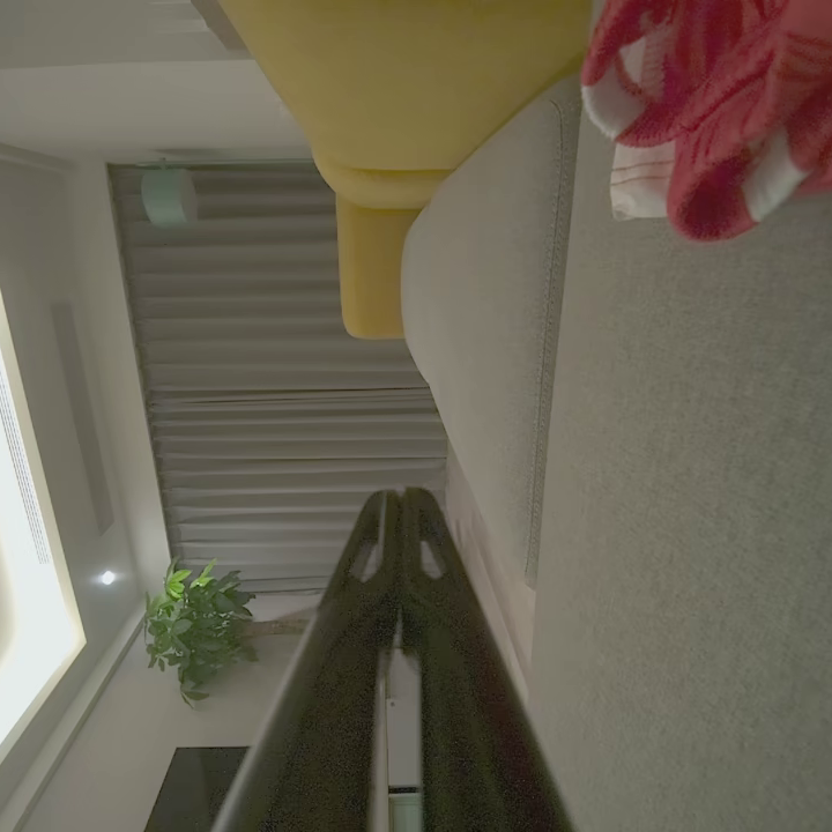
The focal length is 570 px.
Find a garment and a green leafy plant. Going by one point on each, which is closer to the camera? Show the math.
Garment: pixel (760, 99), depth ≈ 10.4 cm
Green leafy plant: pixel (195, 614), depth ≈ 342.3 cm
Compare the depths: 10.4 < 342.3
Closer to the camera: garment
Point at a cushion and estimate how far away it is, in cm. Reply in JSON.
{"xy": [489, 235], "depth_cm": 66.9}
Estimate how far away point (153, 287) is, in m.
3.570
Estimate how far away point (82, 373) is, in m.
3.580
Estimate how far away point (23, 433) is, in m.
2.896
